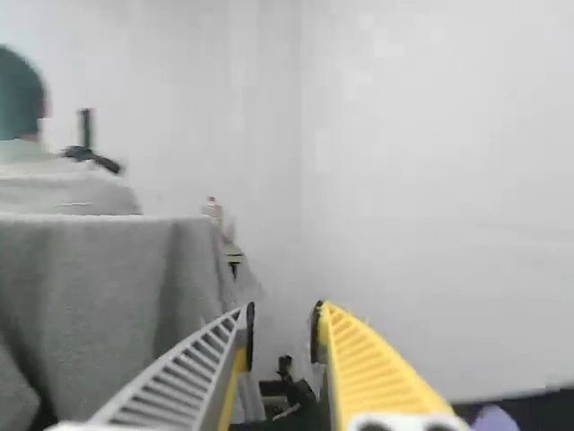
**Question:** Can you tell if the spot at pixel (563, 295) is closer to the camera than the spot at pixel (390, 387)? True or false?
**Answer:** false

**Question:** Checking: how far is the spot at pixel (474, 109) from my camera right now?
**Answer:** Roughly 858mm from the viewpoint.

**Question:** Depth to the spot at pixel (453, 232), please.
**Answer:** That's 944mm.

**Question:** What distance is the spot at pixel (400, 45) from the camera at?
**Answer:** Looks like 1068mm.

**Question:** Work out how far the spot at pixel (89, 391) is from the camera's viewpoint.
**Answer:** Approximately 587mm.

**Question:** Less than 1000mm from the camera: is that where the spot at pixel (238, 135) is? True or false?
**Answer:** false

